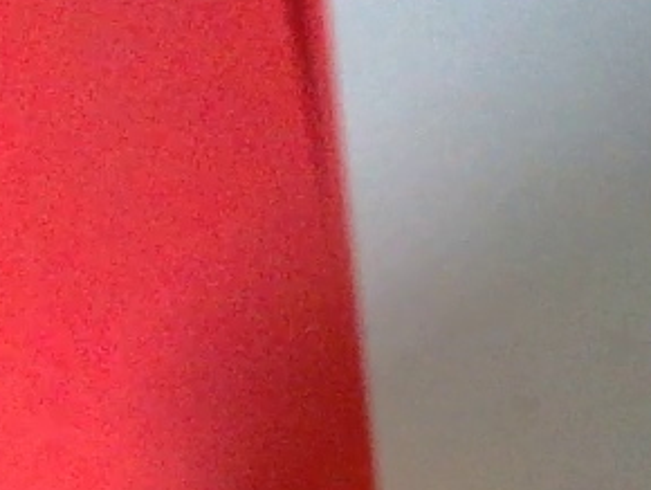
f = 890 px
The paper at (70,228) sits 9 cm from the camera.
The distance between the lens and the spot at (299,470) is 7 cm.
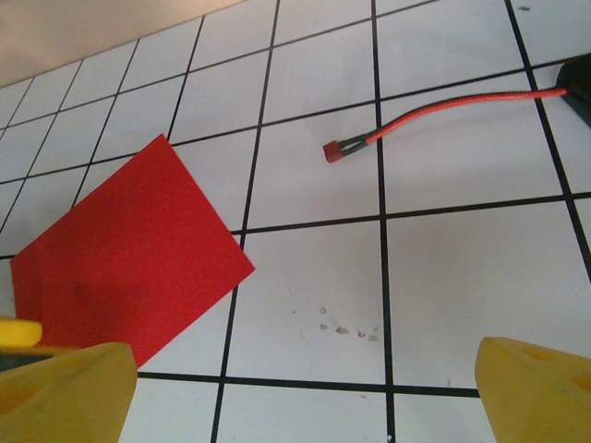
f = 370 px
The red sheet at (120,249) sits 31 cm from the camera.
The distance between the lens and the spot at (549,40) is 25 cm.
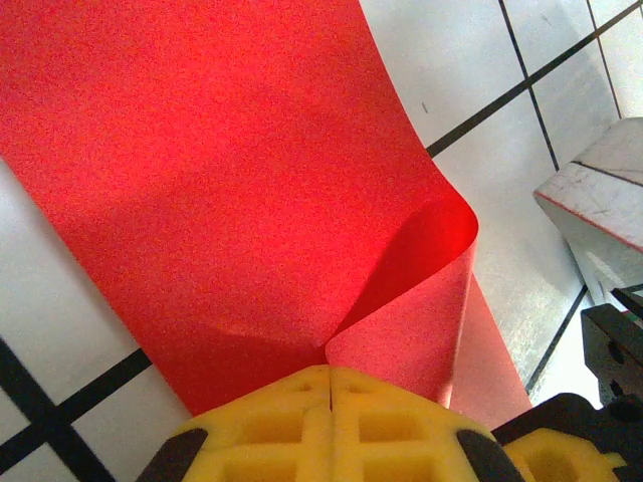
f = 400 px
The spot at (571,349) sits 18 cm from the camera.
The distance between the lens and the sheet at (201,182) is 8 cm.
